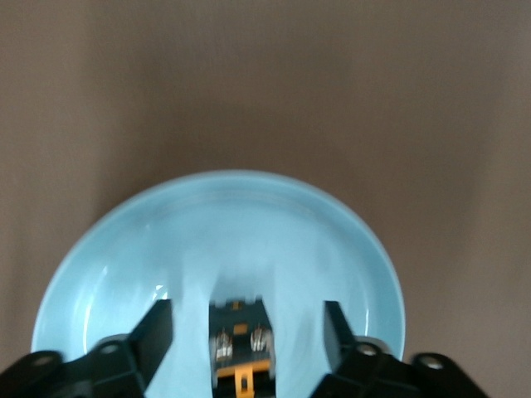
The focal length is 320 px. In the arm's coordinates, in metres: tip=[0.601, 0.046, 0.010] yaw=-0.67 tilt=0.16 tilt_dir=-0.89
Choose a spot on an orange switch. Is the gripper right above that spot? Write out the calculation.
Orange switch: at (241, 345)
Going straight down, the gripper lands at: (247, 324)
Offset right in the image ~ -0.005 m
Offset up in the image ~ 0.000 m
Image right, in the arm's axes = (cos(yaw), sin(yaw)) = (cos(-0.67), sin(-0.67)) = (0.784, -0.621)
Image up, in the arm's axes = (-sin(yaw), cos(yaw)) = (0.621, 0.784)
Move = offset right * image right + offset up * image up = -0.005 * (0.784, -0.621) + 0.000 * (0.621, 0.784) = (-0.004, 0.003) m
New position = tip + move = (0.601, 0.046) + (-0.004, 0.003) = (0.597, 0.049) m
Length of the move = sqrt((-0.004)**2 + 0.003**2) = 0.005 m
Lined up (within 0.02 m)? 0.005 < 0.02, so yes
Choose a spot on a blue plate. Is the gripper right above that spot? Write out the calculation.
Blue plate: at (115, 240)
Going straight down, the gripper lands at: (247, 324)
Offset right in the image ~ -0.061 m
Offset up in the image ~ 0.047 m
Image right, in the arm's axes = (cos(yaw), sin(yaw)) = (cos(-0.67), sin(-0.67)) = (0.784, -0.621)
Image up, in the arm's axes = (-sin(yaw), cos(yaw)) = (0.621, 0.784)
Move = offset right * image right + offset up * image up = -0.061 * (0.784, -0.621) + 0.047 * (0.621, 0.784) = (-0.019, 0.075) m
New position = tip + move = (0.601, 0.046) + (-0.019, 0.075) = (0.582, 0.121) m
Length of the move = sqrt((-0.019)**2 + 0.075**2) = 0.077 m
Lined up (within 0.02 m)? 0.077 >= 0.02, so no
